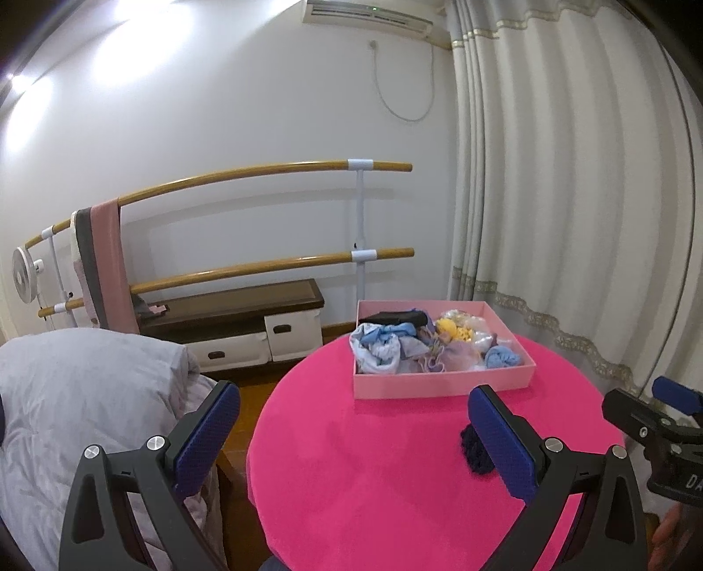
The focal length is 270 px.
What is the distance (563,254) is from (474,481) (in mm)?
1178

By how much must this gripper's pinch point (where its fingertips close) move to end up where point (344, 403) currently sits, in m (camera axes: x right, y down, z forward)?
(-0.015, 0.137, 0.295)

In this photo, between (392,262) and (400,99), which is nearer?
(400,99)

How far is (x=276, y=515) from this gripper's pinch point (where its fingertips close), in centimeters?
26.4

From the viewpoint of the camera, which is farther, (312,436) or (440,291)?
(440,291)

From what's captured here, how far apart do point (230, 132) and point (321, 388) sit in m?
1.48

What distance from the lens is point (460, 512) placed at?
238 mm

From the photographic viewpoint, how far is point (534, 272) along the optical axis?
1.16m

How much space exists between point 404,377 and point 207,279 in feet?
3.98

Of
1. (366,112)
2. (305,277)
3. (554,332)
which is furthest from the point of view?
(305,277)

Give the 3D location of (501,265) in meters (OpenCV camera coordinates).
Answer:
(0.827, -0.179, 1.382)

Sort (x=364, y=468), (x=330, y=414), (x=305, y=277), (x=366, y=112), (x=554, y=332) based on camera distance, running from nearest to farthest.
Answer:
(x=364, y=468) < (x=330, y=414) < (x=554, y=332) < (x=366, y=112) < (x=305, y=277)

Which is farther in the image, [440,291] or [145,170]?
[440,291]

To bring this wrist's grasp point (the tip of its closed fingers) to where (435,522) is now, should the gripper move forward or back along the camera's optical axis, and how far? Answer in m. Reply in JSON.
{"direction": "forward", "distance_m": 0.100}

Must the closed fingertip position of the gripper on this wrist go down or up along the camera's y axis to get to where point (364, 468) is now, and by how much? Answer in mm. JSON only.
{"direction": "down", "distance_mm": 188}

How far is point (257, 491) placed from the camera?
0.27 metres

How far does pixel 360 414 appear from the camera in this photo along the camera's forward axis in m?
0.40

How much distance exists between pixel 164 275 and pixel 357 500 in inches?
69.47

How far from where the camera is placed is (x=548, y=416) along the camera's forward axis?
349mm

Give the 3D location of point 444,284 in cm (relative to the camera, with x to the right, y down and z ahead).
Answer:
(72.8, -10.4, 212.2)

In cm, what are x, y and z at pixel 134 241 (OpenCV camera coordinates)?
(-139.2, -35.9, 132.1)

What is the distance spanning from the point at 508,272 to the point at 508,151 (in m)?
0.67

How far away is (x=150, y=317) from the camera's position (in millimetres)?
1324

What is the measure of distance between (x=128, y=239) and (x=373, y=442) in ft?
6.01

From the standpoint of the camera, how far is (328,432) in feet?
1.22

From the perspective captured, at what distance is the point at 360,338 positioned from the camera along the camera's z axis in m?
0.45

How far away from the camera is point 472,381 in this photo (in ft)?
1.34
